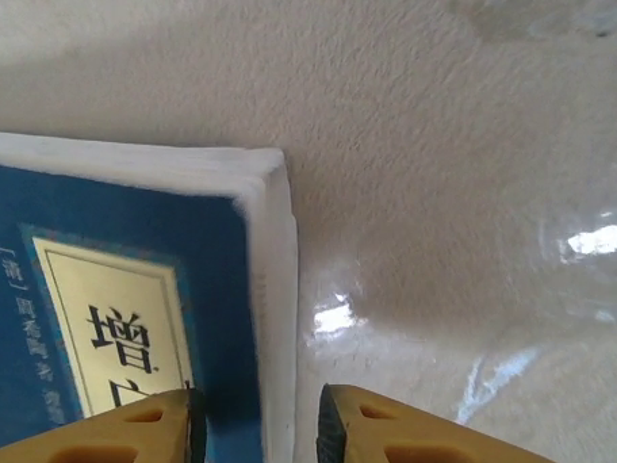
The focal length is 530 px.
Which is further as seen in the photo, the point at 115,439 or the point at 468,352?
the point at 468,352

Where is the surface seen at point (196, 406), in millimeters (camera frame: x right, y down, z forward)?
(-18, 29, 86)

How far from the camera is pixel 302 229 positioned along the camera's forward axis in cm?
10.0

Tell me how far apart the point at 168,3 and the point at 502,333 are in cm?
8.4

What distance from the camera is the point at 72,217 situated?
0.087m

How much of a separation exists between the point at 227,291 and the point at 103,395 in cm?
4.5

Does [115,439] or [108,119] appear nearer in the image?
[115,439]

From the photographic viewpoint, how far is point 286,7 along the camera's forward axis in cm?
8.5

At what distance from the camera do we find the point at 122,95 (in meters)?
0.096

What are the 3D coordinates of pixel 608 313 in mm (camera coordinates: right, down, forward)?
(52, 14, 95)

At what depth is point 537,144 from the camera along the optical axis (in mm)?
86

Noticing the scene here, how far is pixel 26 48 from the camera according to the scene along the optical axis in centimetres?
9.6

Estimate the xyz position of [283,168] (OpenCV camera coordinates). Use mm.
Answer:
(-4, -11, 91)

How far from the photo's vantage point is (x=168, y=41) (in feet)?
0.297

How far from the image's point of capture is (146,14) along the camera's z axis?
8.9 centimetres

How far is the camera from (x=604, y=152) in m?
0.085

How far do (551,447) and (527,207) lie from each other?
5.1cm

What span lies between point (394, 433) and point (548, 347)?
0.041 m

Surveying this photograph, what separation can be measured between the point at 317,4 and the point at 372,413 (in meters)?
0.065

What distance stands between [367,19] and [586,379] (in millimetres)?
76
